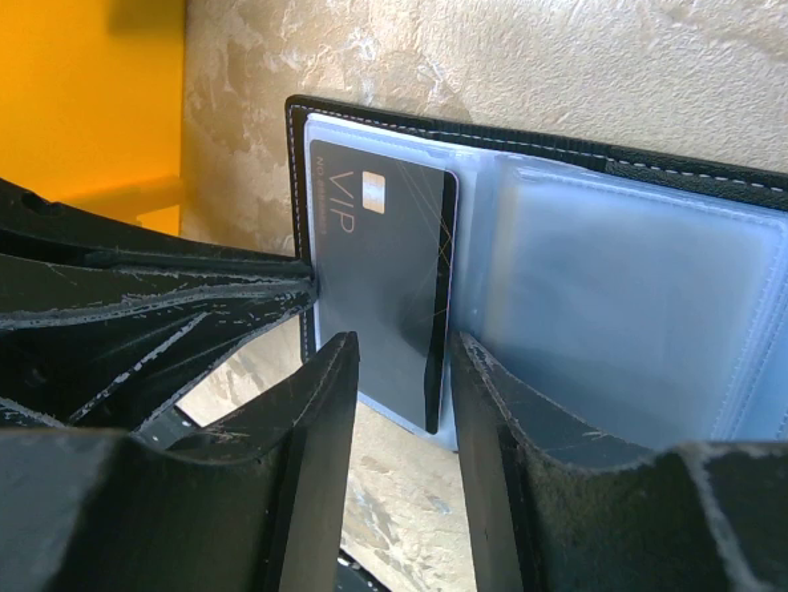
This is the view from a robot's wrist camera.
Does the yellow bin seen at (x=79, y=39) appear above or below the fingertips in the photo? above
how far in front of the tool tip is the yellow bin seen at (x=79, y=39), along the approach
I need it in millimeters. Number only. 77
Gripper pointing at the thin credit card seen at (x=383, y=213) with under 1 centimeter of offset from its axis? no
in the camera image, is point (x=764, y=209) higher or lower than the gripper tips higher
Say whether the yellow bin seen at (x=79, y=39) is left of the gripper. yes
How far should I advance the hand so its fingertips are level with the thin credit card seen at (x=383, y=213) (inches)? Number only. 1.1
